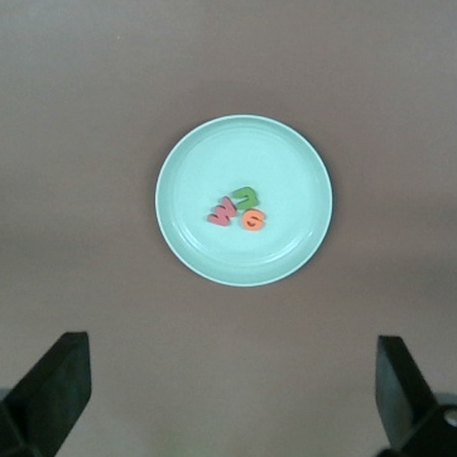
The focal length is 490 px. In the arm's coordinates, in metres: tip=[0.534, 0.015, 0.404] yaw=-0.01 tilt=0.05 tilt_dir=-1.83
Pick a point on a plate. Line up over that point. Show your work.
Plate: pixel (229, 154)
Spot straight below the gripper: (260, 164)
Error right in the image: about -0.035 m
Error up in the image: about 0.013 m
Image right, in the arm's axes = (cos(yaw), sin(yaw)) = (cos(-0.01), sin(-0.01)) = (1.000, -0.010)
Image up, in the arm's axes = (-sin(yaw), cos(yaw)) = (0.010, 1.000)
Move = error right * image right + error up * image up = -0.035 * (1.000, -0.010) + 0.013 * (0.010, 1.000) = (-0.035, 0.013) m
Target = tip + move = (0.534, 0.015) + (-0.035, 0.013) = (0.499, 0.028) m
Distance to move = sqrt((-0.035)^2 + 0.013^2) = 0.037 m
Lined up before moving (within 0.02 m)? 0.037 >= 0.02, so no
